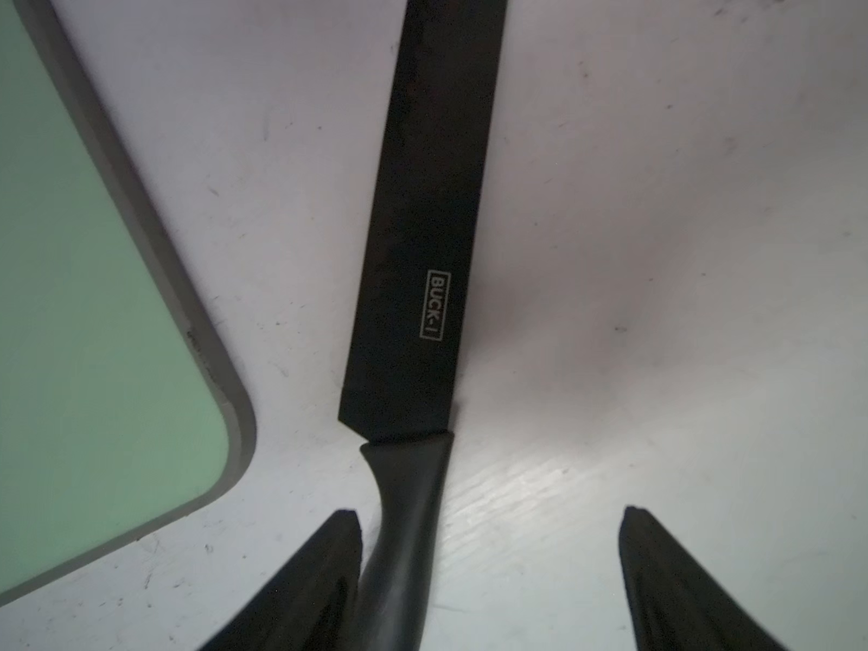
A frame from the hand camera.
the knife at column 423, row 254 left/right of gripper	Left.
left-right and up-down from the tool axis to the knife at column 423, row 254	0.024 metres to the left, then 0.048 metres up.
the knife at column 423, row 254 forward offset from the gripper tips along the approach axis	0.071 metres.
